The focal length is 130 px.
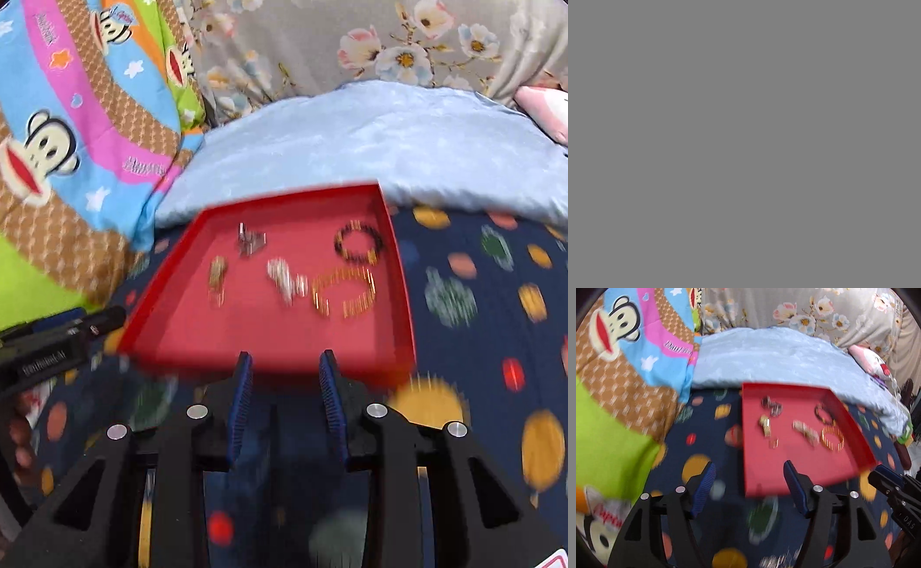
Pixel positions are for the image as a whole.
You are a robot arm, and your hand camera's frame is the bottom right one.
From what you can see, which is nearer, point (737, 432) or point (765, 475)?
point (765, 475)

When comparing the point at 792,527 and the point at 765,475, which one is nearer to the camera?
the point at 792,527

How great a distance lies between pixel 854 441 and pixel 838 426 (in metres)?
0.061

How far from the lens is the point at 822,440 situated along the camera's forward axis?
24.2cm

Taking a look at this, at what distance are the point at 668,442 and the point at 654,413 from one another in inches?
2.75

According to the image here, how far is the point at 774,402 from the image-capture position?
0.312 metres

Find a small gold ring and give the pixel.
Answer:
(774,442)

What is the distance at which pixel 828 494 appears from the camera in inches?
2.56

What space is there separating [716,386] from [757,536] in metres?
0.341

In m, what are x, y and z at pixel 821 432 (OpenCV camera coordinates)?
(0.160, 0.010, 0.258)

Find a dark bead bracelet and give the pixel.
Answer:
[824,415]

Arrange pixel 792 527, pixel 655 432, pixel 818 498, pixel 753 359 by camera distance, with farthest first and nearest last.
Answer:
pixel 753 359, pixel 655 432, pixel 792 527, pixel 818 498

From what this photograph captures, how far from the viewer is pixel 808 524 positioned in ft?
0.469

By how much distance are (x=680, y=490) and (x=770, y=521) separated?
0.462 ft

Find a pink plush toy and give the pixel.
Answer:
(871, 361)

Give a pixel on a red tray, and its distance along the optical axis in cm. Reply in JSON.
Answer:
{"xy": [811, 473], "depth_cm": 19.9}

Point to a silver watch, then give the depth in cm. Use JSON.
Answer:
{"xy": [772, 406], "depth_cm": 29.4}

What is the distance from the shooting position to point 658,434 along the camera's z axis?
22.8 centimetres

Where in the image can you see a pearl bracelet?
[806, 431]

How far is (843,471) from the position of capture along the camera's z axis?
0.197 meters

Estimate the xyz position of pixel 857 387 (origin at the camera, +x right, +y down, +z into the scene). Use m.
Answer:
(0.435, -0.161, 0.381)

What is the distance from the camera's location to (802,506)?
0.066 meters

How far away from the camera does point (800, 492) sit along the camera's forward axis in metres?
0.075
